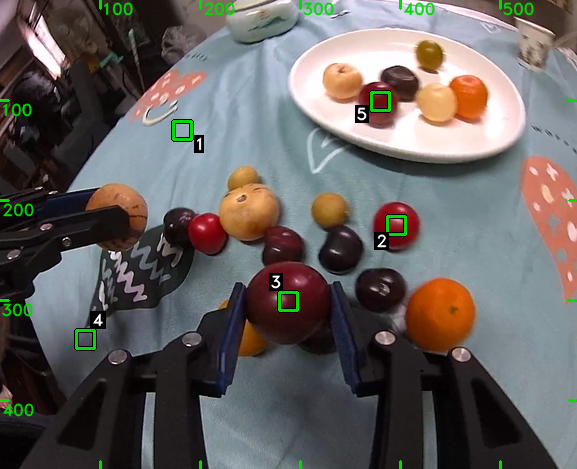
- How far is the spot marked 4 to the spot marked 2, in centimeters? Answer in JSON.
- {"value_cm": 30.4}
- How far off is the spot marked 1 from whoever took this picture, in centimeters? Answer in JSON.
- {"value_cm": 28.9}
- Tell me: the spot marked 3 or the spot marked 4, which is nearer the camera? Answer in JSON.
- {"value": "spot marked 3"}
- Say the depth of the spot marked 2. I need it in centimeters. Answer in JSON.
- {"value_cm": 15.3}
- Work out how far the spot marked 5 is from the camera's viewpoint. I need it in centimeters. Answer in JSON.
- {"value_cm": 18.7}
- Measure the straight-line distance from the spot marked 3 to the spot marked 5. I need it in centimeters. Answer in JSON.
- {"value_cm": 17.8}
